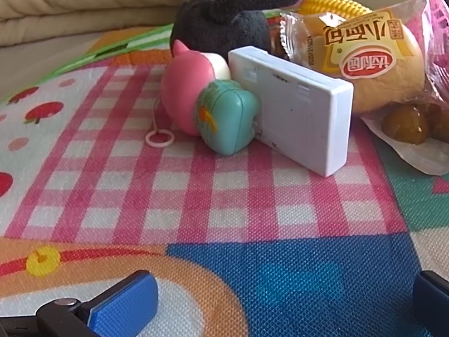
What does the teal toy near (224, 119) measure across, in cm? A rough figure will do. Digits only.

3

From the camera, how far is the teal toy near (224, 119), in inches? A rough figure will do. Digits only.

8

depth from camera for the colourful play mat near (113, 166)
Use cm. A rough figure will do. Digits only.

22

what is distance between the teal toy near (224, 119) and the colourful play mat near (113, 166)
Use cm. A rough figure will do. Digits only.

7

